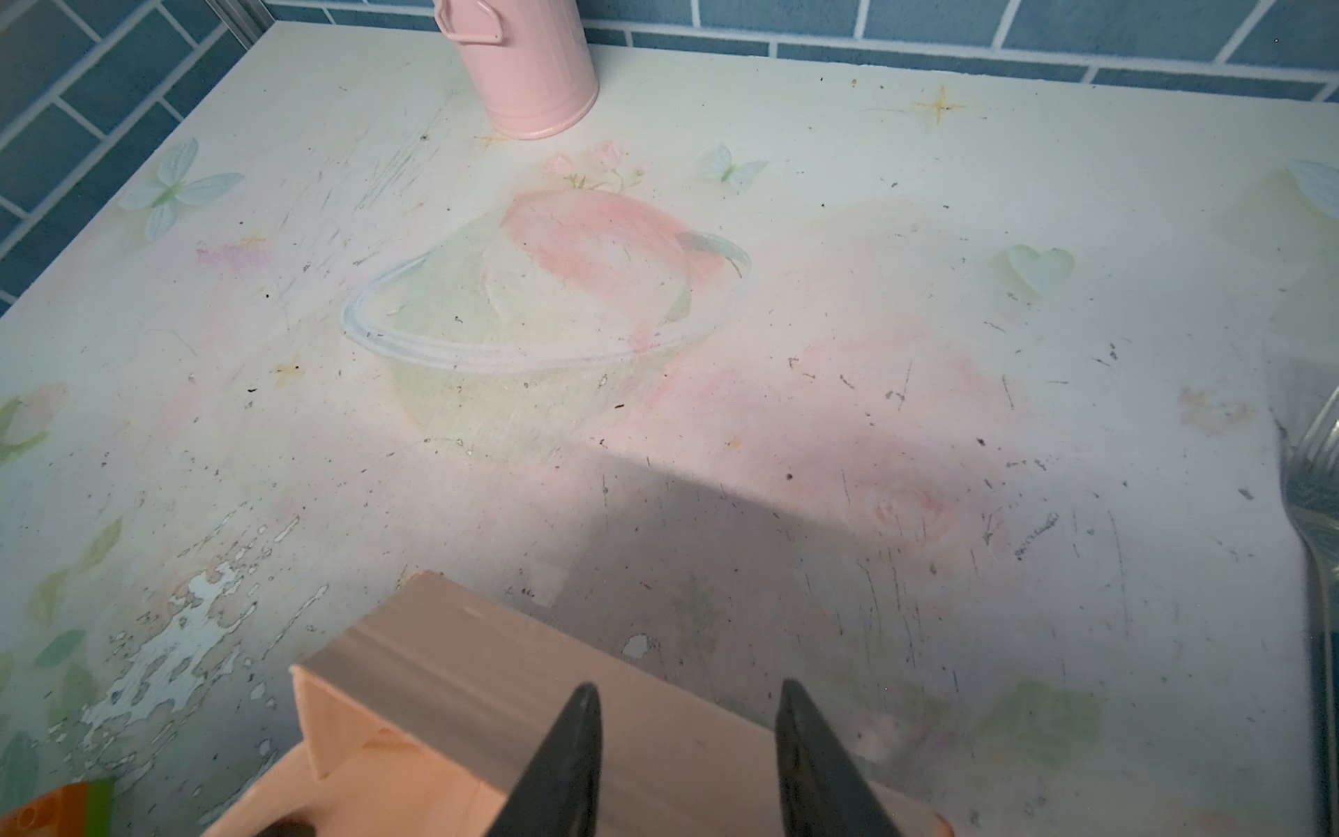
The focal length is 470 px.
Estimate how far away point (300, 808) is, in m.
0.129
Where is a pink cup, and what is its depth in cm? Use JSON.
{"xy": [524, 65], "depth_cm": 32.6}
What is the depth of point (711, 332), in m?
0.283
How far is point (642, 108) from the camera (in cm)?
36.8
